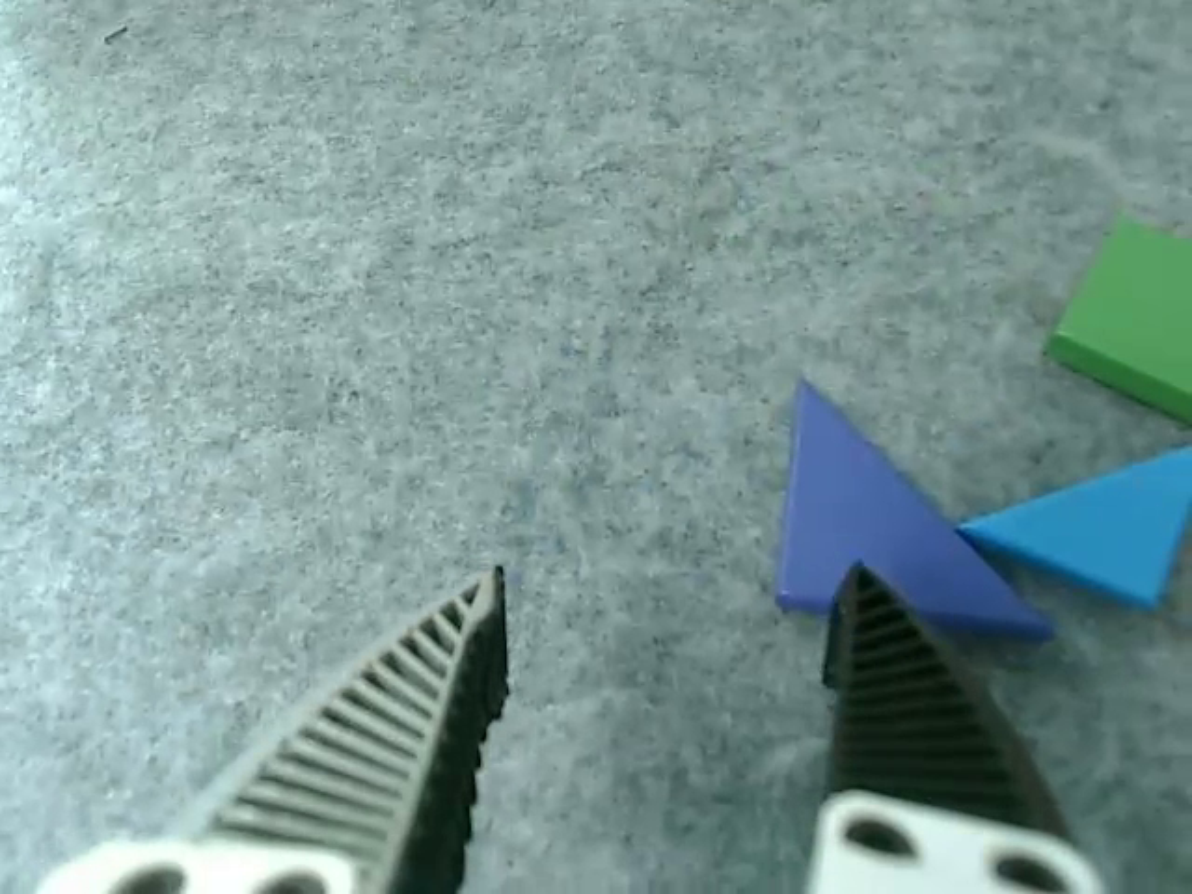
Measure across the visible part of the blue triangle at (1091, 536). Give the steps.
Real size ≈ 1.9 cm
Edge pixels: (1074, 484), (1112, 597)
Size in the image = √((1112 - 1074)² + (597 - 484)²) = 119 px
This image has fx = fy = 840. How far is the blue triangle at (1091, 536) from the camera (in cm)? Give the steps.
Depth = focal length × real size / size in the image = 840 × 1.9 / 119 = 13.4 cm
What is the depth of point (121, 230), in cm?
21.4
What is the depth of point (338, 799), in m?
0.084
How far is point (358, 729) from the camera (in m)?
0.093
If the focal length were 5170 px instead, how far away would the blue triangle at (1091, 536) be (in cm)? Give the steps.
Depth = focal length × real size / size in the image = 5170 × 1.9 / 119 = 82.5 cm
